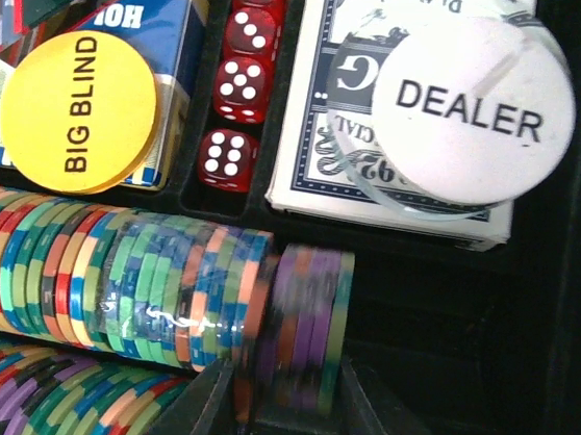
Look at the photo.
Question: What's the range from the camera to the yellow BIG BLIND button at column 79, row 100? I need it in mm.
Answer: About 113 millimetres.

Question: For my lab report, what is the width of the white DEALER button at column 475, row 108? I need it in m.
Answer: About 0.048 metres.

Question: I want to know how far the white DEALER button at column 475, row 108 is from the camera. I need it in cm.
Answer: About 9.6 centimetres.

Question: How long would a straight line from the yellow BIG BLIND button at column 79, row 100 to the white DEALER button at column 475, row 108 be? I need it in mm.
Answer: About 104 millimetres.

